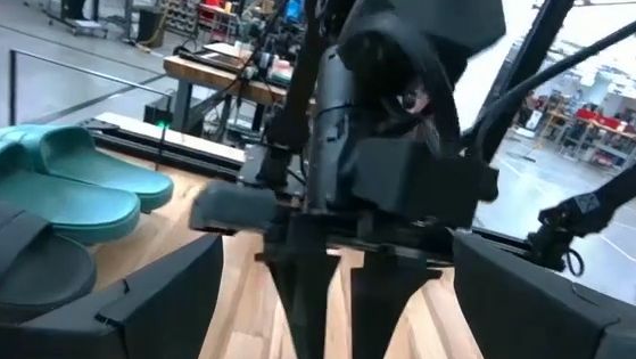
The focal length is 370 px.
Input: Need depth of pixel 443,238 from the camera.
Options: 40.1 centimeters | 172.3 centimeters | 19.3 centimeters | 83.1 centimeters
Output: 19.3 centimeters
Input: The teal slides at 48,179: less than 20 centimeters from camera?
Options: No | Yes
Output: No
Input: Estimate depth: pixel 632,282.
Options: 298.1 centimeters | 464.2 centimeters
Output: 298.1 centimeters
